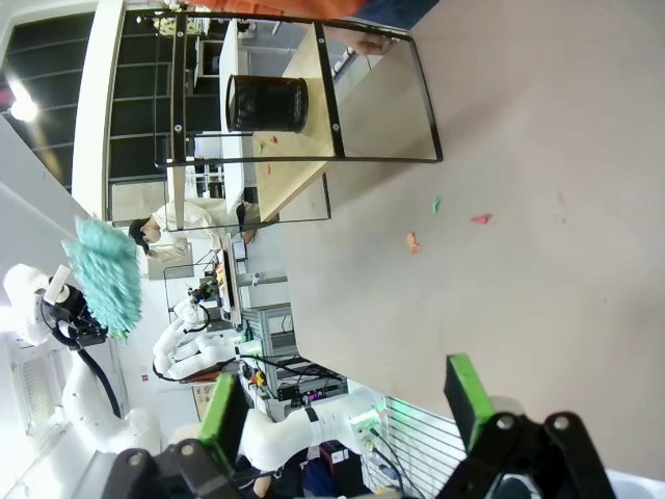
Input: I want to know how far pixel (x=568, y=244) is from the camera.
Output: About 32.1 centimetres.
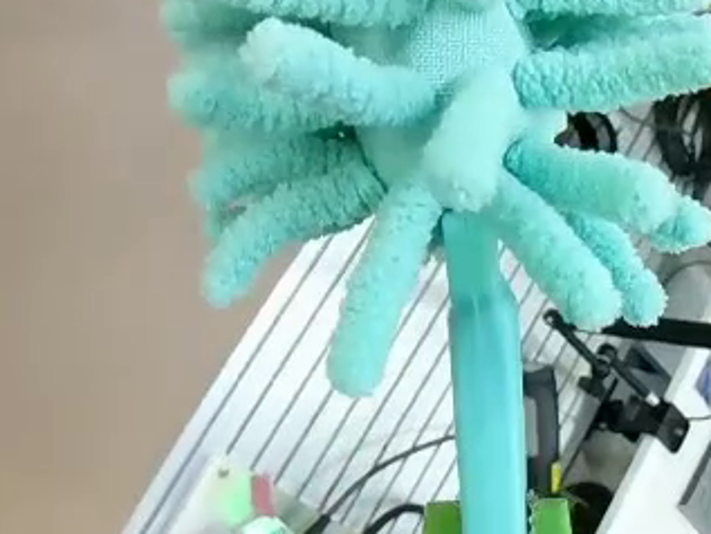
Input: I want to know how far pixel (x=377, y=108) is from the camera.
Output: About 11.4 centimetres.
